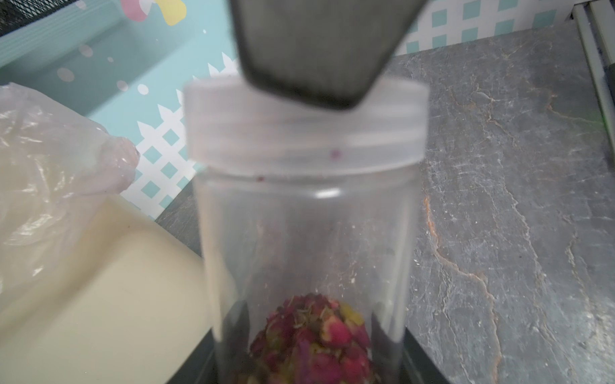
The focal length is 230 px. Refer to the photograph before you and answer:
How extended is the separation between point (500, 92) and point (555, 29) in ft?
0.612

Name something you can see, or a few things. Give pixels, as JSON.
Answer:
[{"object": "clear jar", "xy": [304, 237]}]

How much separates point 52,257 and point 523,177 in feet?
1.350

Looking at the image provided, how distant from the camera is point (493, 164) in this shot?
0.277m

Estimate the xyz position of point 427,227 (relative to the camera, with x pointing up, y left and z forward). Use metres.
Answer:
(-0.039, -0.140, 0.262)

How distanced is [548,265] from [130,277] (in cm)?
35.4

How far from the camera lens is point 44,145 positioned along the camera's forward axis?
11.8 cm

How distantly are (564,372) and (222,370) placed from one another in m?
0.239

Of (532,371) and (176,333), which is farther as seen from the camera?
(176,333)

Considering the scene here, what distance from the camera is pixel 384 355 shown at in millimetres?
69

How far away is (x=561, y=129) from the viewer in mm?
270

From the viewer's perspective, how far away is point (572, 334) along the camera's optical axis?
0.556ft

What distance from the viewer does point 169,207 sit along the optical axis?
20.74 inches

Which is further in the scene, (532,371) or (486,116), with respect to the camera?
(486,116)

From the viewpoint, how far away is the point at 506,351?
0.582 feet

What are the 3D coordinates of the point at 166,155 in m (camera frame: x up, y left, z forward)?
(0.088, 0.360, 0.574)

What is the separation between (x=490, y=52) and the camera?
416 mm

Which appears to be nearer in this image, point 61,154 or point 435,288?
point 61,154
